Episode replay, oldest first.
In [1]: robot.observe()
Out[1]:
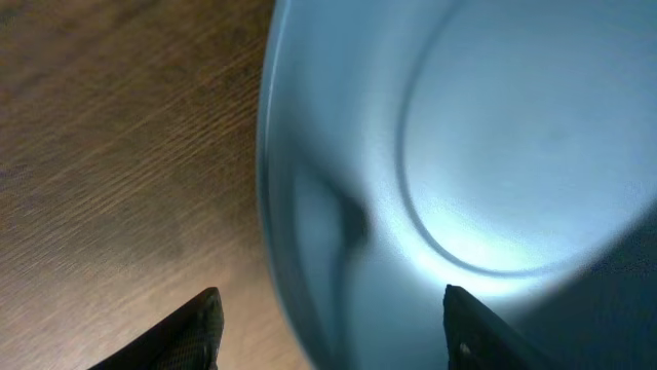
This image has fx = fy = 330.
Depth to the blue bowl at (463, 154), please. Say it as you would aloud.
Eleven centimetres.
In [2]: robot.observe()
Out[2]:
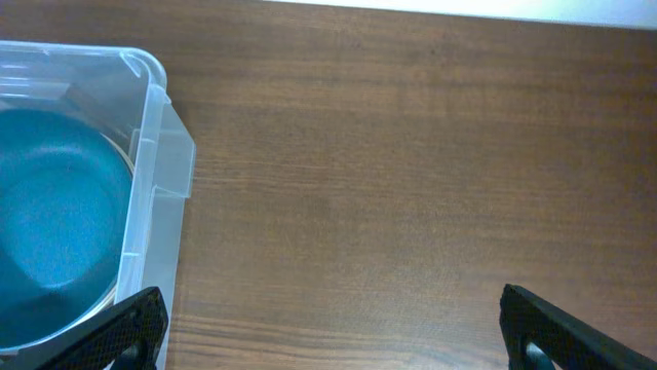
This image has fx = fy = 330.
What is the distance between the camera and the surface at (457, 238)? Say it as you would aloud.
Thirty-seven centimetres.
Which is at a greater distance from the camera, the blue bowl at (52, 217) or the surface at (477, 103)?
The surface at (477, 103).
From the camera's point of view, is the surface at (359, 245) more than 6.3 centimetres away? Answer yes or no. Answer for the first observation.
Yes.
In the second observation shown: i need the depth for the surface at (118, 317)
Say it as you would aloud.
Eight centimetres.
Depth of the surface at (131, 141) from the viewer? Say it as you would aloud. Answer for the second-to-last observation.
Ten centimetres.
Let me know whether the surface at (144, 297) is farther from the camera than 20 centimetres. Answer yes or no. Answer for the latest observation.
No.
